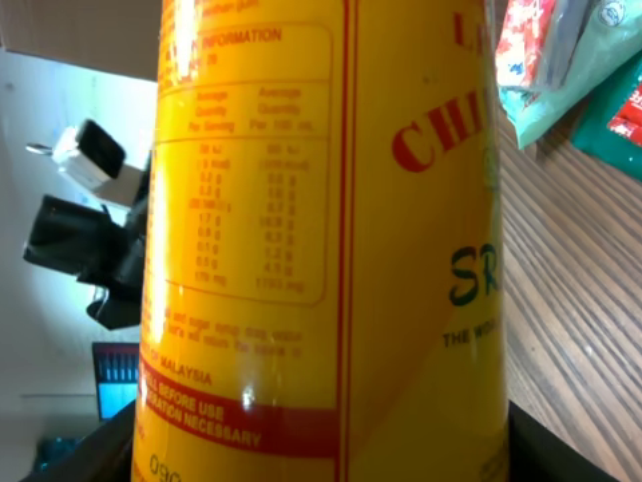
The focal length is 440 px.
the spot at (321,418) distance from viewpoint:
0.067 m
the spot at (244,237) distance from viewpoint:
0.069 m
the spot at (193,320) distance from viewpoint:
0.071 m
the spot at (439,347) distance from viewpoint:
0.069 m
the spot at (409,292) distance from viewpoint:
0.068 m
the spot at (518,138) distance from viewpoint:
0.307 m
